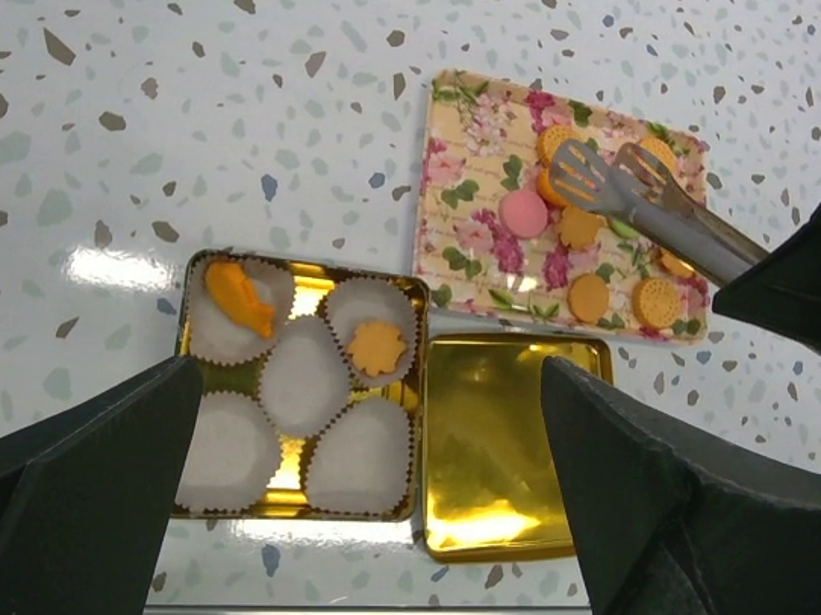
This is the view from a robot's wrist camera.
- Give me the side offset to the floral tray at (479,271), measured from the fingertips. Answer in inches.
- Right: 3.0 in.
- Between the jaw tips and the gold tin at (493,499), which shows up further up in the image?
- The jaw tips.
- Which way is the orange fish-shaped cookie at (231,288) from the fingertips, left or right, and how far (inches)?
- Left: 4.2 in.
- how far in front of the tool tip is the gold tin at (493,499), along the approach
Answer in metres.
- 0.096 m.
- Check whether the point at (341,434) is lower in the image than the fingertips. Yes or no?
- Yes.
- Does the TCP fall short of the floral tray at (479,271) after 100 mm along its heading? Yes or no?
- Yes.
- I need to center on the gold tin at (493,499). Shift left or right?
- Right.
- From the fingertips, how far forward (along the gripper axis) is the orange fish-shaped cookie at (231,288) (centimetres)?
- 18.2 cm.
